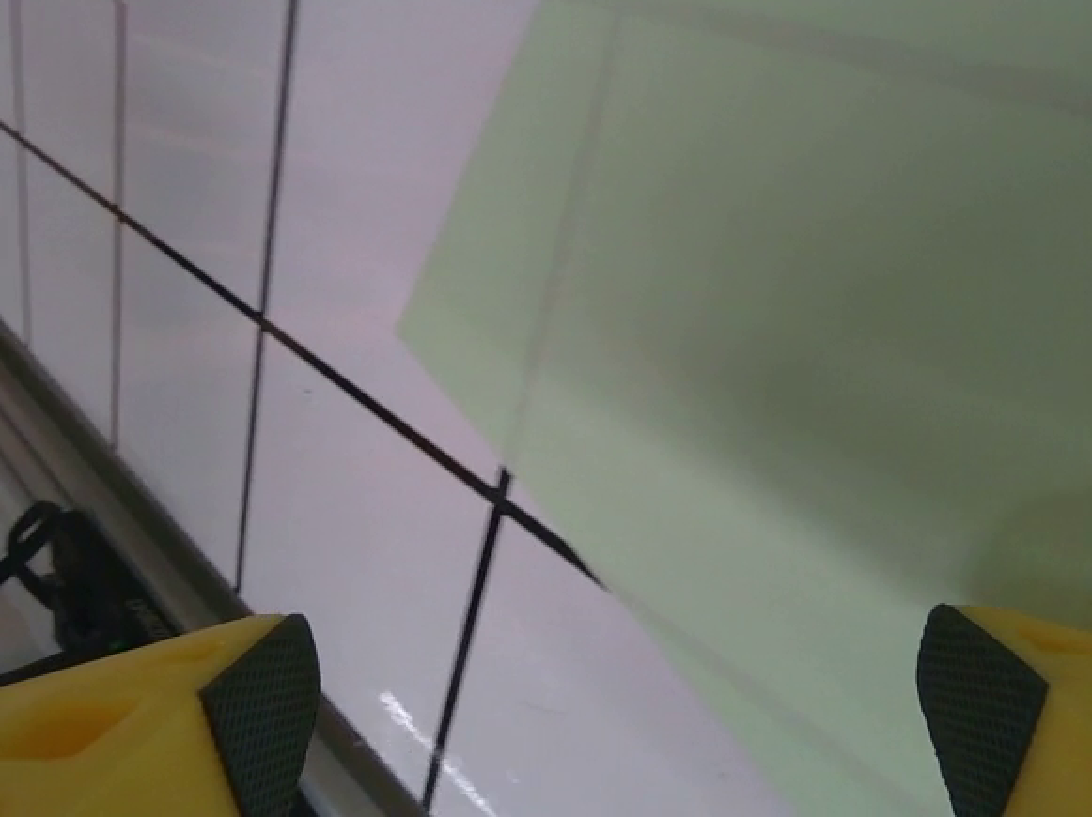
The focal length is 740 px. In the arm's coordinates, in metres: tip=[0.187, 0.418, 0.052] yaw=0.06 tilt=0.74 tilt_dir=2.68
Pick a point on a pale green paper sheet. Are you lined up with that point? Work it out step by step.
Pale green paper sheet: at (861, 352)
Spot straight below the gripper: (760, 558)
Offset right in the picture ≈ 0.016 m
Offset up in the picture ≈ 0.035 m
Picture right, in the arm's axes = (cos(yaw), sin(yaw)) = (cos(0.06), sin(0.06)) = (0.998, 0.060)
Picture up, in the arm's axes = (-sin(yaw), cos(yaw)) = (-0.060, 0.998)
Move = offset right × picture right + offset up × picture up = 0.016 × (0.998, 0.060) + 0.035 × (-0.060, 0.998) = (0.014, 0.036) m
New position = tip + move = (0.187, 0.418) + (0.014, 0.036) = (0.201, 0.454) m
Distance to move = √(0.014² + 0.036²) = 0.039 m
Lined up (within 0.02 m)? 0.039 ≥ 0.02, so no
